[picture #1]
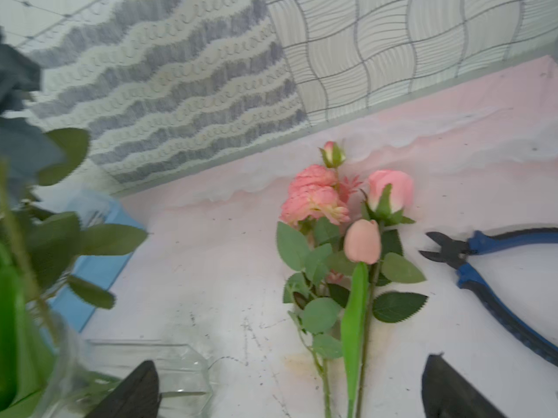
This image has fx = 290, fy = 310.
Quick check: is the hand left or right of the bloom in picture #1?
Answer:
left
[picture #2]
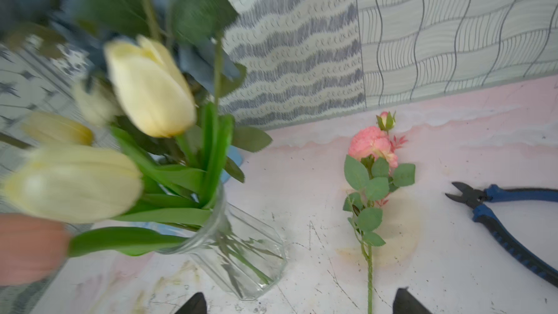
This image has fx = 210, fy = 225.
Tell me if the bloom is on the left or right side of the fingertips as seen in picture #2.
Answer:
left
